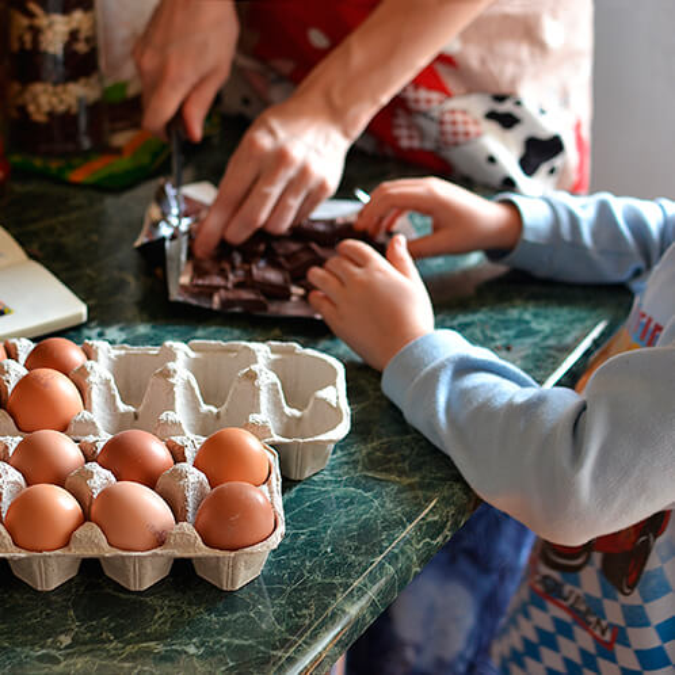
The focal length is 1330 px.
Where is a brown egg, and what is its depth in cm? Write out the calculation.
Location: (132, 517)
Edge pixels: (94, 500), (168, 532)
Apparent size = sqrt((168 - 94)^2 + (532 - 500)^2) = 81 px
Real size ≈ 4.6 cm
Distance = focal length * real size / apparent size = 1330 * 4.6 / 81 = 75.5 cm
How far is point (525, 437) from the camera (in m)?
0.85
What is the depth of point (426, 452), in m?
0.89
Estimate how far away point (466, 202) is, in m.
1.09
